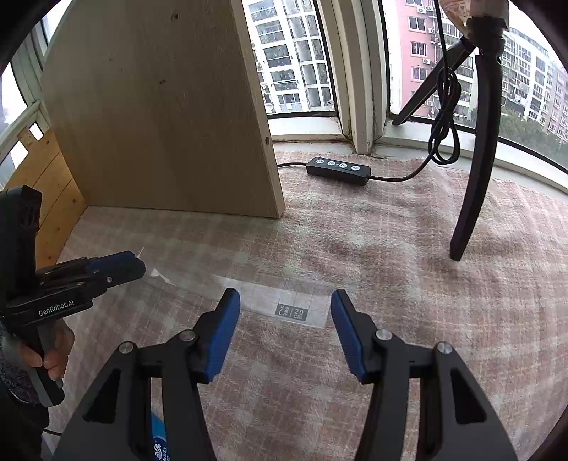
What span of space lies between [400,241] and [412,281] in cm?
3.7

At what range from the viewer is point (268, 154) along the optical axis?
16.6 cm

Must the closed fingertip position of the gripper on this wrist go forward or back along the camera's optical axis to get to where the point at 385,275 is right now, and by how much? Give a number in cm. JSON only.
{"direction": "forward", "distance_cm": 2.1}

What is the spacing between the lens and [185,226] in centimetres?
23.4

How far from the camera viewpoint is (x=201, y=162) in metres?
0.19

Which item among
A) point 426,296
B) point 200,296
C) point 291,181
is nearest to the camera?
point 426,296

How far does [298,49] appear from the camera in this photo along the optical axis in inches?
15.92

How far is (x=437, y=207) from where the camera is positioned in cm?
16.8

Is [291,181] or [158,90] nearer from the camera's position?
[158,90]

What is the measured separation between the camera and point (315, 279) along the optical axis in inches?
6.43

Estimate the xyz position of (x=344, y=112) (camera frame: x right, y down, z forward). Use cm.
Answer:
(6.9, -14.4, 21.8)

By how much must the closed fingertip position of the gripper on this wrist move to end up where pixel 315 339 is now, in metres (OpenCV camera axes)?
(0.020, 0.034, 0.008)

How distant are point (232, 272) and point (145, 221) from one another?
18.2 cm

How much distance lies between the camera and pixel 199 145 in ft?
0.56

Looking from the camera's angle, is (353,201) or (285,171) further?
(285,171)

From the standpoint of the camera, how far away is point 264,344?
0.466ft

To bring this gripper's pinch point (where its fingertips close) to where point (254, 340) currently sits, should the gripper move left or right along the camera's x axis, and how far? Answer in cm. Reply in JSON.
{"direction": "left", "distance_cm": 2.4}

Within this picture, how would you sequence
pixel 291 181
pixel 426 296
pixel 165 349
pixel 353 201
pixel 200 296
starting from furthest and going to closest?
pixel 291 181
pixel 353 201
pixel 200 296
pixel 426 296
pixel 165 349

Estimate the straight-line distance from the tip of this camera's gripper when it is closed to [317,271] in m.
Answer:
0.04

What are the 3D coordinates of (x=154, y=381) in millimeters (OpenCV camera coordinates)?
(-115, 128, 135)

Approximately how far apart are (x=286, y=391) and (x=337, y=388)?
34mm

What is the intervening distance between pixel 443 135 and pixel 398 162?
92mm

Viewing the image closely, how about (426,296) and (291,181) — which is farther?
(291,181)

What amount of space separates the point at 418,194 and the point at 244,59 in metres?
0.19

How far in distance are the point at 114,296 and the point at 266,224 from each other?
0.21 m

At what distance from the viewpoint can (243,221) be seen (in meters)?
0.21

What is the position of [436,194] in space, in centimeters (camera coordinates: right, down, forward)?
(14.9, -4.1, 17.5)
